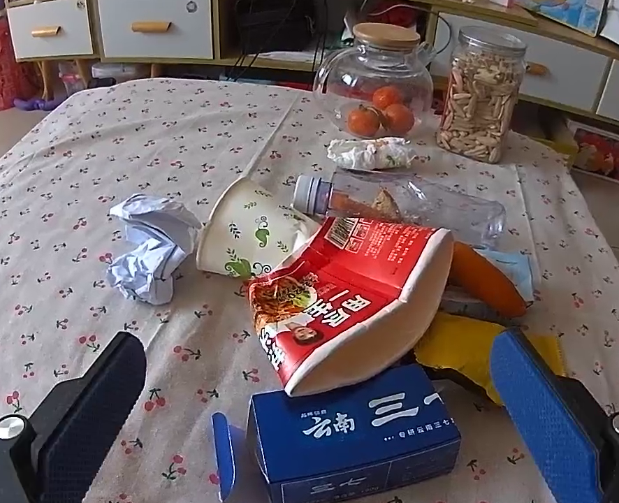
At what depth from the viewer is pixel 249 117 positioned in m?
0.53

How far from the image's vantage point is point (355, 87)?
0.49 m

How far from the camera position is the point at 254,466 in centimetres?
19.9

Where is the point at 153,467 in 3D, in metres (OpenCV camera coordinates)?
(-0.093, 0.131, 0.223)

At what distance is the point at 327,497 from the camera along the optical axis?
0.688 ft

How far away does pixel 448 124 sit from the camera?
487 mm

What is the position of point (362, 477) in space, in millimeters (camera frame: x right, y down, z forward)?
(27, 120, 204)

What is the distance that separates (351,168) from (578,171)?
99.0 centimetres

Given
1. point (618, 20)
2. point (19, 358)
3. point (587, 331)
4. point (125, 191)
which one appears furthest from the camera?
point (618, 20)

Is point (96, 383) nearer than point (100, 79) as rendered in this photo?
Yes

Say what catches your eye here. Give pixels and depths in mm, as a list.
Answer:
- red packet (351,304): 260 mm
- blue box (353,442): 208 mm

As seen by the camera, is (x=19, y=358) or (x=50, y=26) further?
(x=50, y=26)

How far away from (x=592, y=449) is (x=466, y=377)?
192 mm

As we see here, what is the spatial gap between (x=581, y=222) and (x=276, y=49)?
0.88 meters

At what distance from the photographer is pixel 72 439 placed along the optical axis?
0.238 feet

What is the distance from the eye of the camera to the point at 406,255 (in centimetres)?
27.2

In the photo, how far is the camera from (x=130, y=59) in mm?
1071

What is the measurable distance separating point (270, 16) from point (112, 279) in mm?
920
